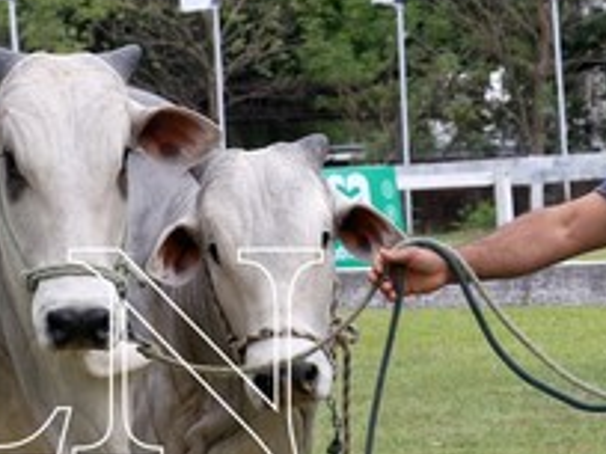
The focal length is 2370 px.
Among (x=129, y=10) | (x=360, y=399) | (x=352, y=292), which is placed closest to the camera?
(x=352, y=292)

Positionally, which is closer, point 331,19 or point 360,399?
point 360,399

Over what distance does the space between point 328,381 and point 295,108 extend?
40.0 m

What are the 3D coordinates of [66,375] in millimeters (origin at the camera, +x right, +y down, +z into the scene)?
(-524, 331, 5259)

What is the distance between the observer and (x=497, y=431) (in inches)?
503

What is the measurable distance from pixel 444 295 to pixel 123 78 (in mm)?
4095

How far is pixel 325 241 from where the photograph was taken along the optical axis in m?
5.72

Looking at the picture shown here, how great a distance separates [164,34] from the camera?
137ft

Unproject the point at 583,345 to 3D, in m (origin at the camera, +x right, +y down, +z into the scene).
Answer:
(1.91, 0.81, 16.48)

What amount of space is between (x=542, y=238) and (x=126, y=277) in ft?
3.44

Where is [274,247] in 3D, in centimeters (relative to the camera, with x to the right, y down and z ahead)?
(-7, 5, 561)

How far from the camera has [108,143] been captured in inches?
200

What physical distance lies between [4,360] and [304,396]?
0.69m

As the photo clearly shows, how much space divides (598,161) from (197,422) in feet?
81.6

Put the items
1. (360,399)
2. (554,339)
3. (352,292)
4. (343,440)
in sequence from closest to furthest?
1. (343,440)
2. (352,292)
3. (360,399)
4. (554,339)

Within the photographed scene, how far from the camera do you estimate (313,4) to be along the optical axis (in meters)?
43.7

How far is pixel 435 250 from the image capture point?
18.3 ft

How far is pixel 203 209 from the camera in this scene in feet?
18.9

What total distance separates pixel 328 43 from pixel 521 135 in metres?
4.35

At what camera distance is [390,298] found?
5.80 m

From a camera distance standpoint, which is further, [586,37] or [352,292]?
[586,37]

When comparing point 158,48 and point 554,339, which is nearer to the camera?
point 554,339

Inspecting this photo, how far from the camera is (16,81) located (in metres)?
5.21
